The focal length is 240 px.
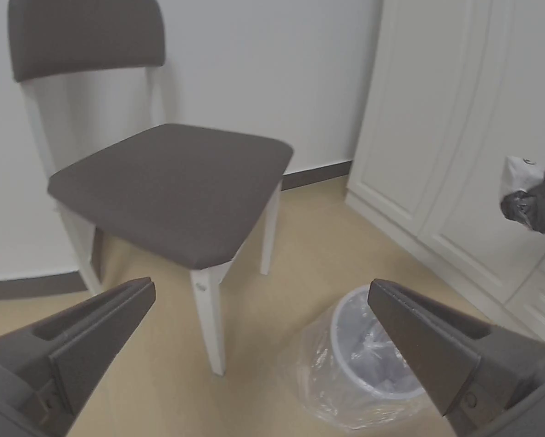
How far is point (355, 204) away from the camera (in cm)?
109.9

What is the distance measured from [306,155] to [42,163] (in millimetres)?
1034

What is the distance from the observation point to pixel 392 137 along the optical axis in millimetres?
808

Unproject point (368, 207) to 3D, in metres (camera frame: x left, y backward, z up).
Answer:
(-0.431, -1.035, 0.037)

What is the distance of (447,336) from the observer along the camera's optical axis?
0.056 meters

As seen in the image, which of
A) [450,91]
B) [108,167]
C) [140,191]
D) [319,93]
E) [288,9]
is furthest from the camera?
[319,93]

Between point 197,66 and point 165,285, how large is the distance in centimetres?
70.7

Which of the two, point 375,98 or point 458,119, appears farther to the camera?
point 375,98

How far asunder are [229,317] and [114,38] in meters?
0.733

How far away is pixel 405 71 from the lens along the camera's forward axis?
663 mm

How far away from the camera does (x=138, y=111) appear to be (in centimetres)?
64.0

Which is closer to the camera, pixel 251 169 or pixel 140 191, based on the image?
pixel 140 191

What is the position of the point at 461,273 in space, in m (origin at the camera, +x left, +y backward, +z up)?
(-0.657, -0.719, -0.223)

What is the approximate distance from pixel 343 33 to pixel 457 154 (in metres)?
0.694

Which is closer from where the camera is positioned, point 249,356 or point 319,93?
point 249,356

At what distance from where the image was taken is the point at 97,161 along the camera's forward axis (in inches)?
14.50

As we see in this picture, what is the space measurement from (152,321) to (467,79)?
1.129 m

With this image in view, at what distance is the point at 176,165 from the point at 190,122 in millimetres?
455

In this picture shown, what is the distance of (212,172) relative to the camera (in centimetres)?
38.1

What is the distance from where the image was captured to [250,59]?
71.3 centimetres

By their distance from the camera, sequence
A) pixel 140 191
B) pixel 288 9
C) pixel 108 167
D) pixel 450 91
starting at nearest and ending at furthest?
pixel 140 191
pixel 108 167
pixel 450 91
pixel 288 9

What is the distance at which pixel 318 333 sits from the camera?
41.3cm

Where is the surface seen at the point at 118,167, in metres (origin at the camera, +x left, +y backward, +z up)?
(0.271, -0.362, 0.080)
